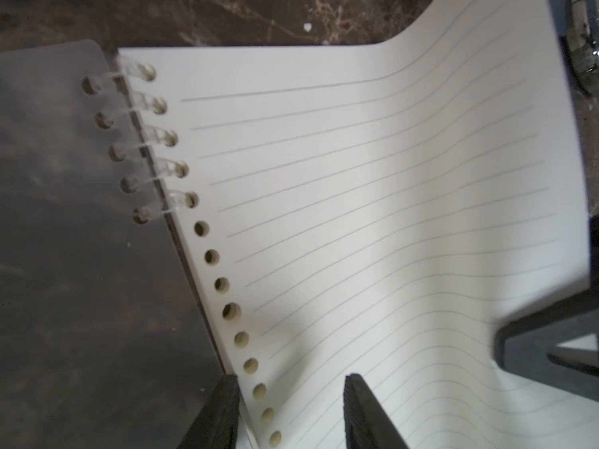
Q: Does the extended centerline of the gripper come within 1.8 inches of the small white notebook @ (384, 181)? Reply YES or NO.
A: NO
